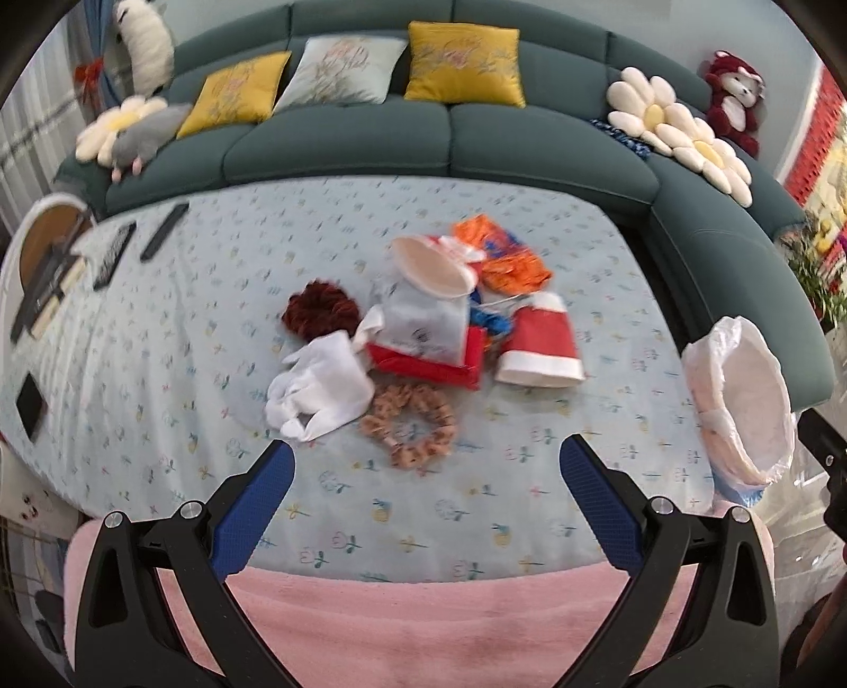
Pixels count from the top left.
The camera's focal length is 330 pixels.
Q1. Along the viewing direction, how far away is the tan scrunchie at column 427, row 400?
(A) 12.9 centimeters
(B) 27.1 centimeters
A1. (B) 27.1 centimeters

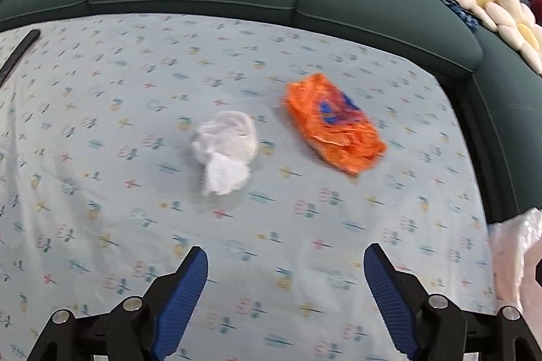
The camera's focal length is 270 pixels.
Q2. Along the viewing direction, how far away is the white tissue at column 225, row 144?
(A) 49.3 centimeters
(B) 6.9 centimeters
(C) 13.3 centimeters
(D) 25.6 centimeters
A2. (D) 25.6 centimeters

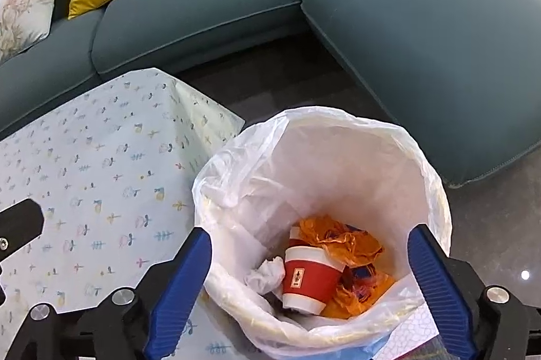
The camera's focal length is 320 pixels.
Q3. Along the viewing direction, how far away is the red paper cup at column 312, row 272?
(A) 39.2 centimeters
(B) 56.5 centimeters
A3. (A) 39.2 centimeters

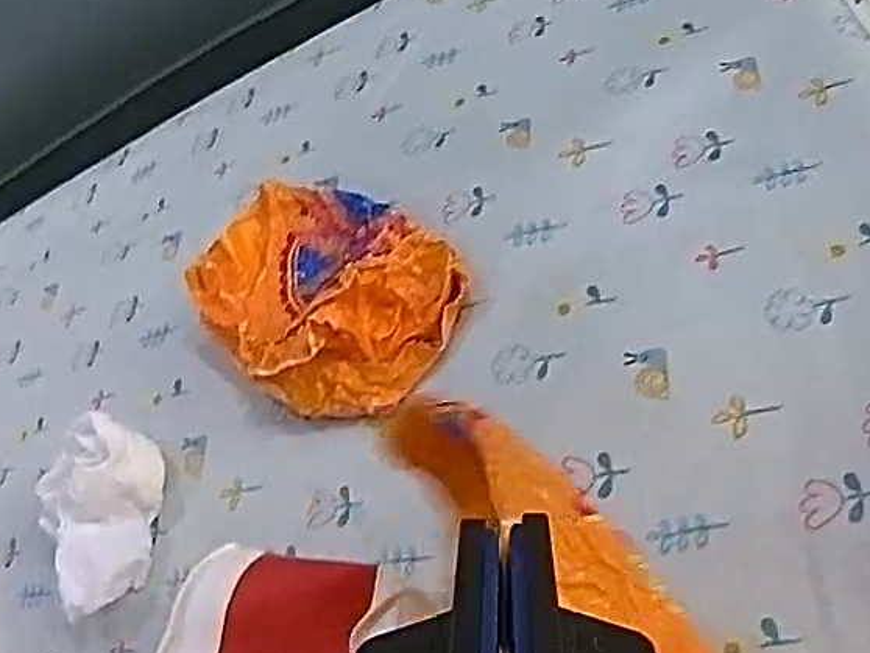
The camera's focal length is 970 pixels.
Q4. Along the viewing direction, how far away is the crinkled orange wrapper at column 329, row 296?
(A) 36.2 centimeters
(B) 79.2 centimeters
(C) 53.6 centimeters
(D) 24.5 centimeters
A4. (A) 36.2 centimeters

